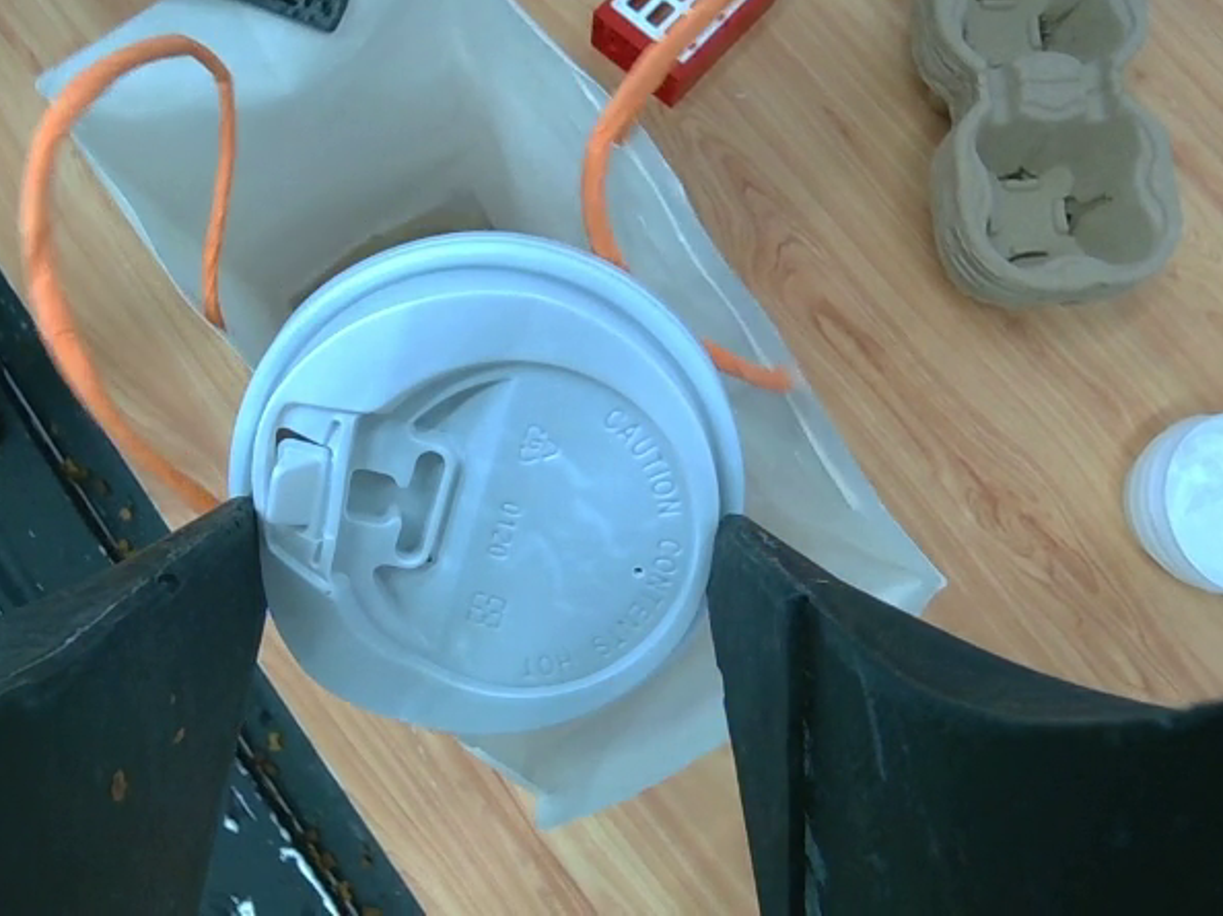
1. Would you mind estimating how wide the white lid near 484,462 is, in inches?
3.1 in
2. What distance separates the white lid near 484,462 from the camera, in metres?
0.139 m
